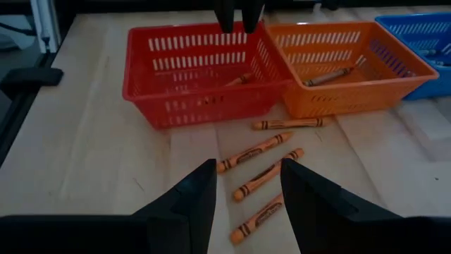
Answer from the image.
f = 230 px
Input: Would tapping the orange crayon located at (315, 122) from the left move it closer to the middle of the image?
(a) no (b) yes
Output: a
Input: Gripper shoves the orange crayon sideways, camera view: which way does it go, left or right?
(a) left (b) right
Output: b
